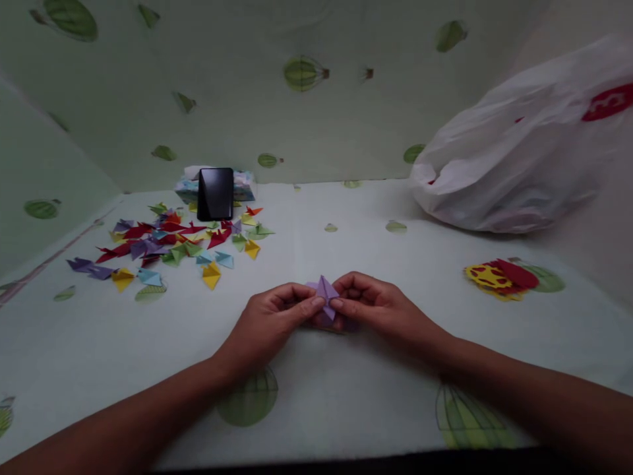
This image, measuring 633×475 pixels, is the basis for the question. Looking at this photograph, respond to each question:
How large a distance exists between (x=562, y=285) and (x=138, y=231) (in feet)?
2.47

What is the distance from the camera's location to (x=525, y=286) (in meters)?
0.32

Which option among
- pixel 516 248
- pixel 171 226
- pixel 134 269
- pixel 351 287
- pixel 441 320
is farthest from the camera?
pixel 171 226

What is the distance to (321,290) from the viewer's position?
0.23 metres

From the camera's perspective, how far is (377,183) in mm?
602

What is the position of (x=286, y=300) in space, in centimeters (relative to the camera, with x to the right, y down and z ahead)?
(-3.5, 9.7, 23.4)

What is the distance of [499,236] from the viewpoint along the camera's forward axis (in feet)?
1.37

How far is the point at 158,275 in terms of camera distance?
330mm

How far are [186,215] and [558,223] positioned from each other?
28.52 inches

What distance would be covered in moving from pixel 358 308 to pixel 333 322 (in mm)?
45

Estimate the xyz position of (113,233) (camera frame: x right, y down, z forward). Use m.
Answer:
(-0.415, -0.010, 0.398)

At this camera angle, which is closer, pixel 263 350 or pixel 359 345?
pixel 263 350

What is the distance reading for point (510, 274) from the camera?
33.3 cm

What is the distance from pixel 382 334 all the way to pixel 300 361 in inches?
4.56

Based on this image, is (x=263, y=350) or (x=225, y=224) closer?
(x=263, y=350)

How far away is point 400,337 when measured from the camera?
0.600ft

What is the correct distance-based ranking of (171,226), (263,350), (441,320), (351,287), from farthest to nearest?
(171,226) > (441,320) > (351,287) > (263,350)

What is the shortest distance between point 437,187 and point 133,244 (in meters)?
0.56

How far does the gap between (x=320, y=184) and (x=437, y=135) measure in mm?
293

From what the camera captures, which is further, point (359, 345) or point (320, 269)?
point (320, 269)

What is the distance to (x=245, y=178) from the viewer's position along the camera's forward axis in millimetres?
496

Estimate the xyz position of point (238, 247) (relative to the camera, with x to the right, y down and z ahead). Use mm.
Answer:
(-150, 26, 387)

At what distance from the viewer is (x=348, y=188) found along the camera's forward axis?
0.58 meters
